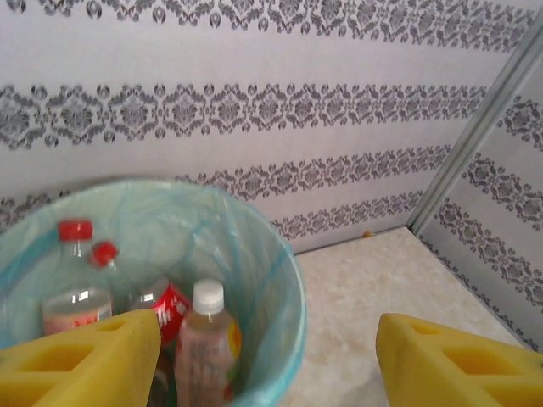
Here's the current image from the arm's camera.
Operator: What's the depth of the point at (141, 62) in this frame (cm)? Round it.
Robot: Estimated at 36 centimetres.
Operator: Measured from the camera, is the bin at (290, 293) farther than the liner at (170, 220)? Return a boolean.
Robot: False
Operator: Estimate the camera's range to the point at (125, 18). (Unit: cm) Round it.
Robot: I'd estimate 32 centimetres.
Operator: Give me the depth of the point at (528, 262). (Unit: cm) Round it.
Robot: Close to 69 centimetres.
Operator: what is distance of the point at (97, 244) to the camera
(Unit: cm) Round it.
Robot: I'd estimate 36 centimetres.
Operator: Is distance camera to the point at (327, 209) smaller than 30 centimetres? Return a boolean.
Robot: False
